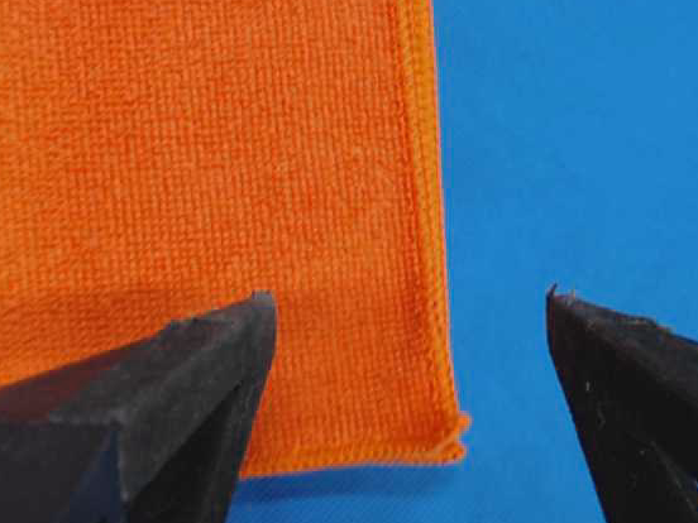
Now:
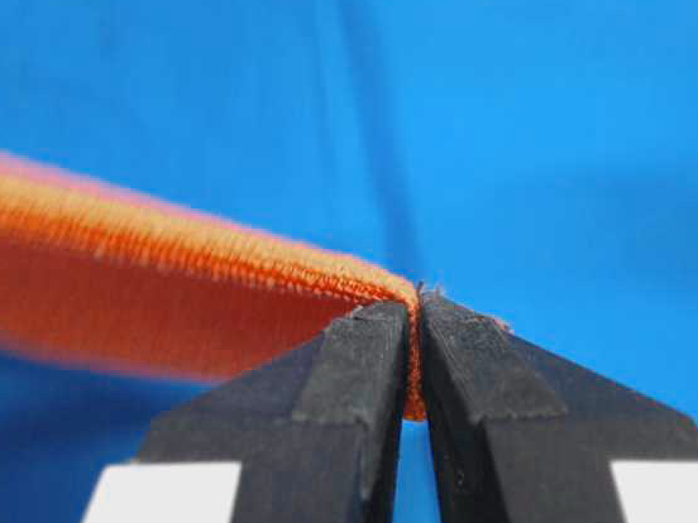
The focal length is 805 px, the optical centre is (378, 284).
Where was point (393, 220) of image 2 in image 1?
out of view
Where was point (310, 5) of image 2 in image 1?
out of view
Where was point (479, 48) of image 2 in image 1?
out of view
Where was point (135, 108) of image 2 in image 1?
out of view
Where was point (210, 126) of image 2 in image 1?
out of view
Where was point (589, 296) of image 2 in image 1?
out of view
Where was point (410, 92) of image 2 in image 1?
out of view
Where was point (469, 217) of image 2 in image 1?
out of view
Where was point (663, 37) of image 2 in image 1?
out of view
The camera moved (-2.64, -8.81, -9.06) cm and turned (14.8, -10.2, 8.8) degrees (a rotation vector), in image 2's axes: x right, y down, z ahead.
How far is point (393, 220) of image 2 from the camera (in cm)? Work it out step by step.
Match in image 1: out of view, so can't triangulate
Depth by eye ≈ 35.3 cm
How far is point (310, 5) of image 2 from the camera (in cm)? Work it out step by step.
Match in image 1: out of view, so can't triangulate
Depth by eye ≈ 39.2 cm
